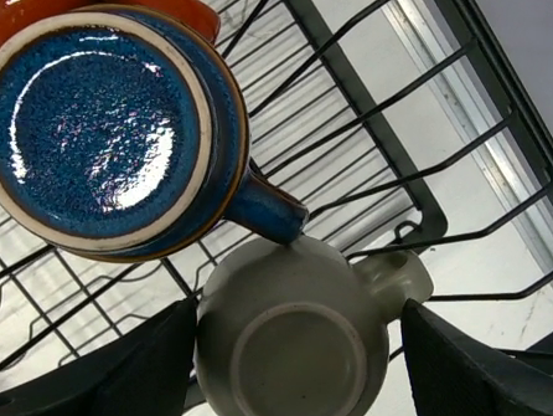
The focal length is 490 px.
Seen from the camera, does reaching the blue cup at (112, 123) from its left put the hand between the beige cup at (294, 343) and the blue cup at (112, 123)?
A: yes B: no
B: no
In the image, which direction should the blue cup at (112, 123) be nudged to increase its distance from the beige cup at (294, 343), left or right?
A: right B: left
B: left
